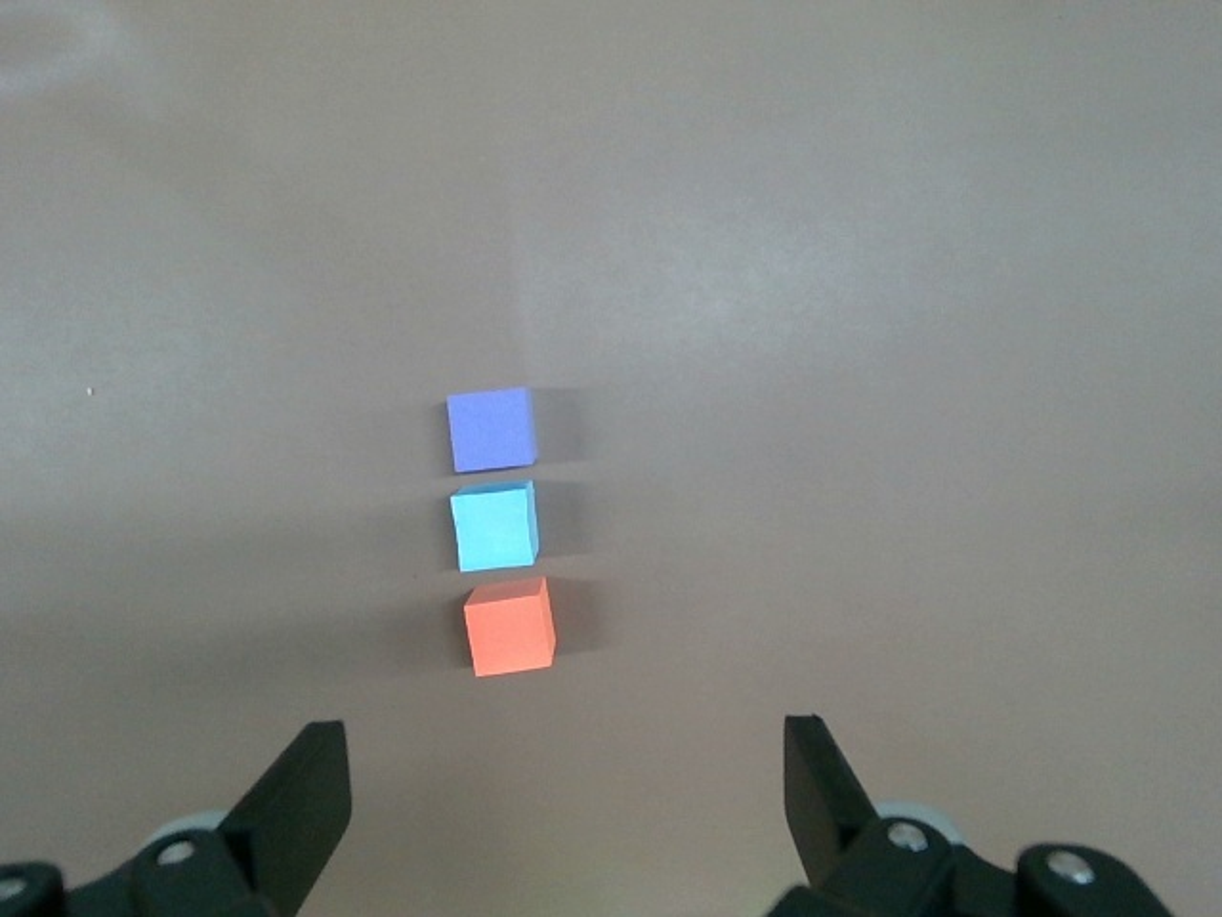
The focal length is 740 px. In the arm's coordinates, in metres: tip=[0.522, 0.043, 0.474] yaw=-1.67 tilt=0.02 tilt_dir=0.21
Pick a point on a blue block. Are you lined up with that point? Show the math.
Blue block: pixel (493, 514)
Where the gripper would land: (601, 475)
Gap right in the image ≈ -0.087 m
Gap up in the image ≈ -0.026 m
Image right, in the arm's axes = (cos(yaw), sin(yaw)) = (cos(-1.67), sin(-1.67)) = (-0.099, -0.995)
Image up, in the arm's axes = (-sin(yaw), cos(yaw)) = (0.995, -0.099)
Move = gap right × image right + gap up × image up = -0.087 × (-0.099, -0.995) + (-0.026) × (0.995, -0.099) = (-0.017, 0.089) m
Goal = tip + move = (0.522, 0.043) + (-0.017, 0.089) = (0.505, 0.132) m
Distance to move = √((-0.017)² + 0.089²) = 0.091 m
Lined up (within 0.02 m)? 0.091 ≥ 0.02, so no
